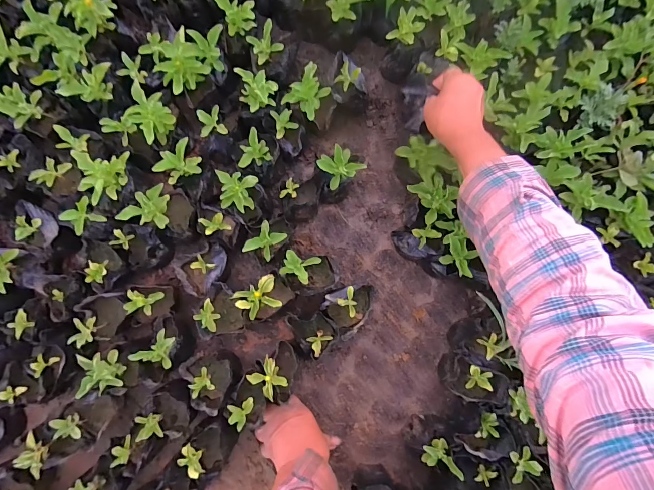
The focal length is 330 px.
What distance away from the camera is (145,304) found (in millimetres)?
466

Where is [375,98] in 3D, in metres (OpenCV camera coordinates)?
(0.087, -0.262, 0.584)

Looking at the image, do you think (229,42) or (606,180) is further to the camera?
(229,42)

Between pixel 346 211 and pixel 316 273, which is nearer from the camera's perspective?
pixel 316 273

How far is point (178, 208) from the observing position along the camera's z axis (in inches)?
20.21

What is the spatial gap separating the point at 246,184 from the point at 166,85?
19.9cm

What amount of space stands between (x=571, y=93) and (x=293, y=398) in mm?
635

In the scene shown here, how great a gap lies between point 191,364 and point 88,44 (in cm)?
52.4

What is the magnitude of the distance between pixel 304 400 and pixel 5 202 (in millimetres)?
554

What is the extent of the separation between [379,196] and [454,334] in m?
0.26

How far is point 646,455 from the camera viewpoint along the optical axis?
0.17 meters

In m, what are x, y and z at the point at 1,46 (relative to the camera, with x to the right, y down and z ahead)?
(-0.488, -0.298, 0.490)

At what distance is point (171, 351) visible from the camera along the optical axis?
459mm

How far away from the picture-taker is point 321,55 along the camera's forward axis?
599 mm

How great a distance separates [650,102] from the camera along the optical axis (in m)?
0.49

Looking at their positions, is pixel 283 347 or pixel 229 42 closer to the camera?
pixel 283 347

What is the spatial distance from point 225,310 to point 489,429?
41.4cm

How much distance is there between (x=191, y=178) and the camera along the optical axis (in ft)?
1.68

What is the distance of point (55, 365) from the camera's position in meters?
0.48

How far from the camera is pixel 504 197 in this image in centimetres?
33.0

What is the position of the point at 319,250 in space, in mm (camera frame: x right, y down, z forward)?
(-13, 10, 551)
